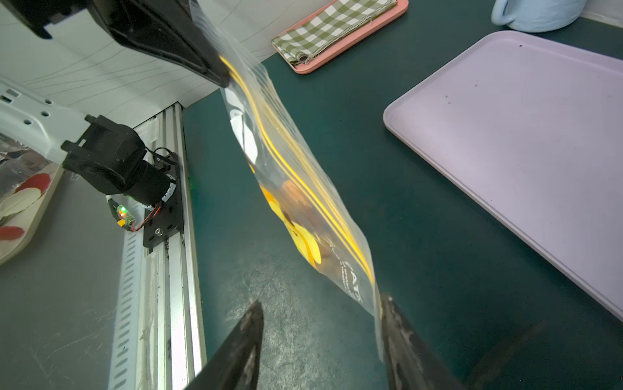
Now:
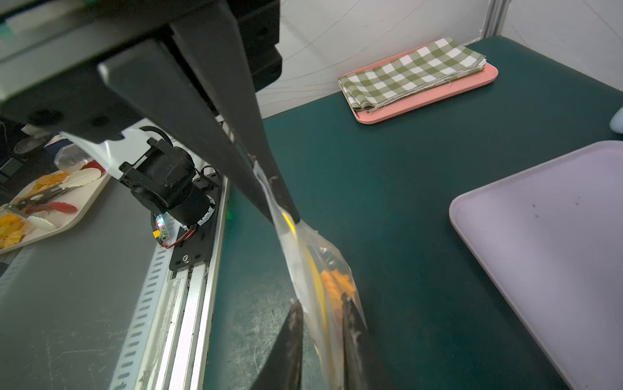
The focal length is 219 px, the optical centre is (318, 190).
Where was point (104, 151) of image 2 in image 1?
[38, 132]
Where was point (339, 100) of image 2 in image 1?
[277, 60]
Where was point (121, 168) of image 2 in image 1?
[63, 147]
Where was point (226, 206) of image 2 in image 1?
[187, 180]
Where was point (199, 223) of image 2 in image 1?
[163, 200]
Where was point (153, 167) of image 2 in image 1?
[99, 143]
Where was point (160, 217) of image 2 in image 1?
[121, 207]
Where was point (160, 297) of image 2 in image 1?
[142, 271]
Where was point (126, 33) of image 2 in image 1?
out of view
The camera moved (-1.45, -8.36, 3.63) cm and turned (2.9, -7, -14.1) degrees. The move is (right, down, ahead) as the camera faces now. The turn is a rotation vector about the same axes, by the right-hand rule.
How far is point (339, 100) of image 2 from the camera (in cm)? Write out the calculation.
In image 1: (277, 60)
Lens distortion: small, but non-square pixels can throw off triangulation
Depth ≈ 57.0 cm
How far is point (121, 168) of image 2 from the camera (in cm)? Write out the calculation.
In image 1: (63, 147)
Lens distortion: small
Without the rotation = (63, 147) rotated by (-2.9, 7, 14.1) degrees = (135, 113)
Shift in y = 113 - 168 = -55 px
Pixels from centre = 113 - 190 = -77 px
Depth = (focal length × move down - pixels from centre × move ahead) / shift = (219 × (-8.36) - (-77) × 3.63) / (-55) = (-1830.84 - (-279.51)) / (-55) = -1551.33 / (-55) = 28.2 cm
